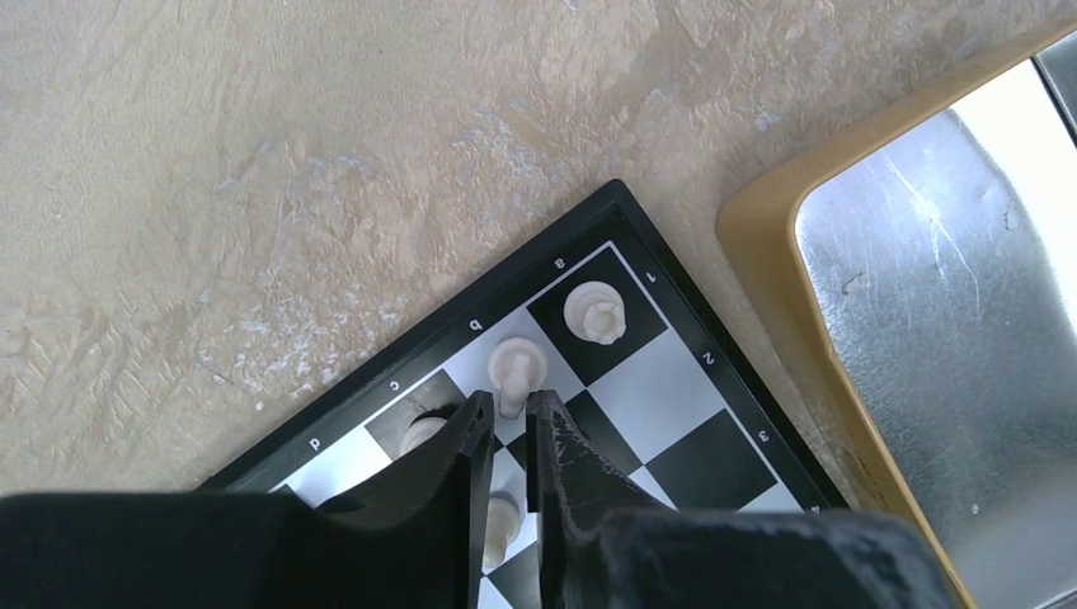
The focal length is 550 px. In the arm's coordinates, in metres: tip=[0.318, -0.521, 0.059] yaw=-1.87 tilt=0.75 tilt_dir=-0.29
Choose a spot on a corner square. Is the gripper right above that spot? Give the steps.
Corner square: pixel (592, 358)
Where the gripper would land: (520, 388)
Error right in the image ≈ 0.021 m
Error up in the image ≈ 0.009 m
Image right, in the arm's axes = (cos(yaw), sin(yaw)) = (cos(-1.87), sin(-1.87)) = (-0.295, -0.956)
Image up, in the arm's axes = (-sin(yaw), cos(yaw)) = (0.956, -0.295)
Move = error right · image right + error up · image up = 0.021 · (-0.295, -0.956) + 0.009 · (0.956, -0.295) = (0.002, -0.023) m
New position = tip + move = (0.318, -0.521) + (0.002, -0.023) = (0.320, -0.544) m
Length of the move = √(0.002² + (-0.023)²) = 0.023 m
Lined up (within 0.02 m)? 0.023 ≥ 0.02, so no
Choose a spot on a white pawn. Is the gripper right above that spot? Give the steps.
White pawn: pixel (517, 367)
Where the gripper would land: (520, 388)
Error right in the image ≈ -0.001 m
Error up in the image ≈ 0.007 m
Image right, in the arm's axes = (cos(yaw), sin(yaw)) = (cos(-1.87), sin(-1.87)) = (-0.295, -0.956)
Image up, in the arm's axes = (-sin(yaw), cos(yaw)) = (0.956, -0.295)
Move = error right · image right + error up · image up = -0.001 · (-0.295, -0.956) + 0.007 · (0.956, -0.295) = (0.007, -0.001) m
New position = tip + move = (0.318, -0.521) + (0.007, -0.001) = (0.325, -0.522) m
Length of the move = √(0.007² + (-0.001)²) = 0.007 m
Lined up (within 0.02 m)? 0.007 < 0.02, so yes
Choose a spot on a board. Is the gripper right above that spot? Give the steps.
Board: pixel (667, 399)
Where the gripper would land: (520, 388)
Error right in the image ≈ 0.045 m
Error up in the image ≈ -0.004 m
Image right, in the arm's axes = (cos(yaw), sin(yaw)) = (cos(-1.87), sin(-1.87)) = (-0.295, -0.956)
Image up, in the arm's axes = (-sin(yaw), cos(yaw)) = (0.956, -0.295)
Move = error right · image right + error up · image up = 0.045 · (-0.295, -0.956) + (-0.004) · (0.956, -0.295) = (-0.017, -0.042) m
New position = tip + move = (0.318, -0.521) + (-0.017, -0.042) = (0.301, -0.563) m
Length of the move = √((-0.017)² + (-0.042)²) = 0.045 m
Lined up (within 0.02 m)? 0.045 ≥ 0.02, so no
